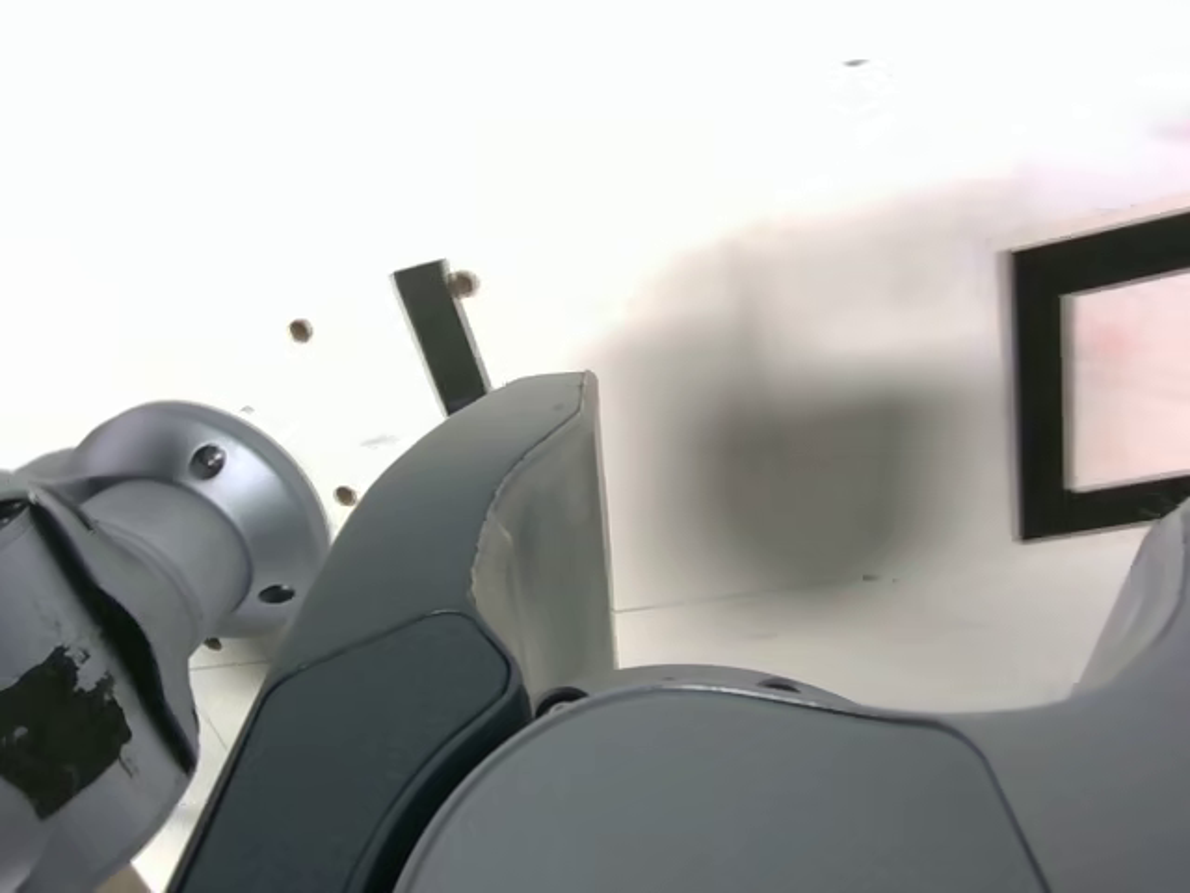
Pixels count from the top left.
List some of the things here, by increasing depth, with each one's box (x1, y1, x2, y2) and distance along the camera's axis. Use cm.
1. black strip: [35, 504, 197, 776], 21.8 cm
2. black square frame: [1008, 212, 1190, 540], 21.9 cm
3. black strip: [392, 260, 487, 415], 25.1 cm

